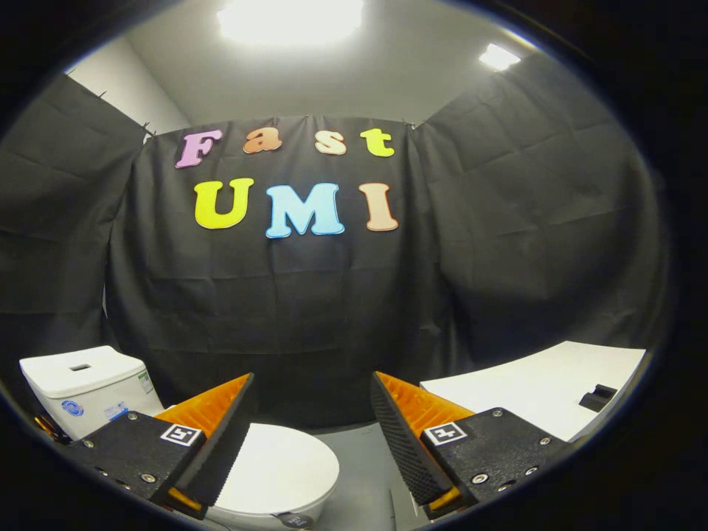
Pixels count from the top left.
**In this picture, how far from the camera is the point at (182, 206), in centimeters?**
94.4

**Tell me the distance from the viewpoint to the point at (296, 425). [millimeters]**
876

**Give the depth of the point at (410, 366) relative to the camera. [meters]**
1.069

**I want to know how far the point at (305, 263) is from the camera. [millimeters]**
1023

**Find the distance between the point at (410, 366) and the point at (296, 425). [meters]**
0.644

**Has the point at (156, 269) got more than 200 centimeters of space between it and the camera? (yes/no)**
No.

